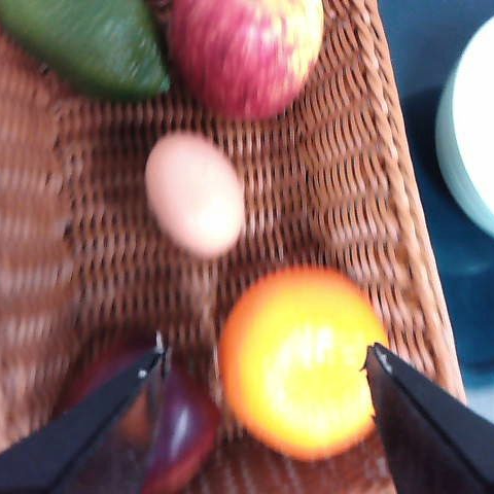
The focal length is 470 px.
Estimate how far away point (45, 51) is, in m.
0.21
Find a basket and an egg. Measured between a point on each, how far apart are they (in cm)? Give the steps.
Basket: pixel (66, 268), depth ≈ 22.7 cm
Egg: pixel (193, 184), depth ≈ 21.1 cm
Difference across the image ≈ 7.5 cm
Depth difference = 22.7 − 21.1 = 1.6 cm
Distance = √(difference across the image² + depth difference²) = √(7.5² + 1.6²) = 7.7 cm
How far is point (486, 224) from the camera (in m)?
0.26
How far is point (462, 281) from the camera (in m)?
0.29
